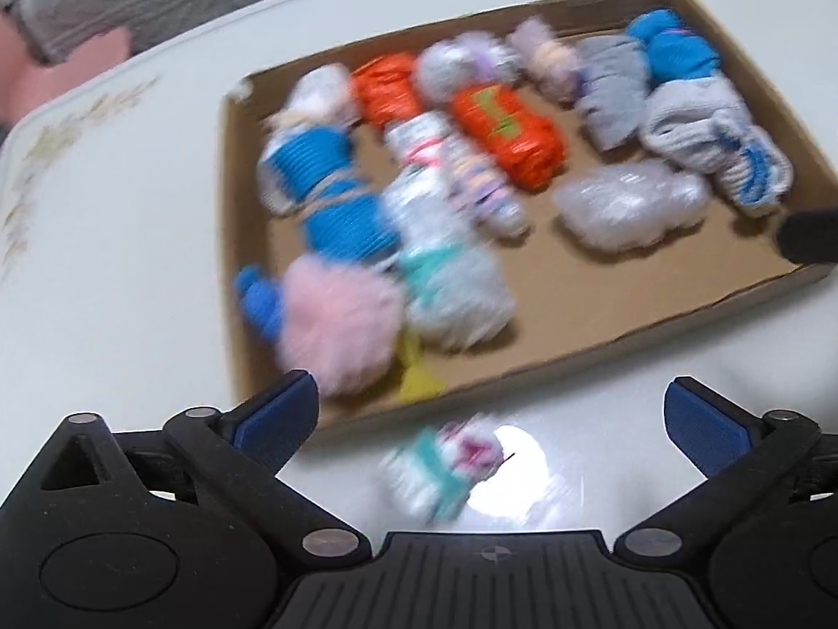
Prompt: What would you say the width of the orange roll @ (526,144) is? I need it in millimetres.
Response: 31 millimetres

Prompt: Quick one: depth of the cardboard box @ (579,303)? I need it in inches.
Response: 10.1 inches

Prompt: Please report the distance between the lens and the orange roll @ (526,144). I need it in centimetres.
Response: 27.2 centimetres

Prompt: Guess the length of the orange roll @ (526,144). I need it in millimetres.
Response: 66 millimetres

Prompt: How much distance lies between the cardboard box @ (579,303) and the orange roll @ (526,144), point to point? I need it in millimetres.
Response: 84 millimetres

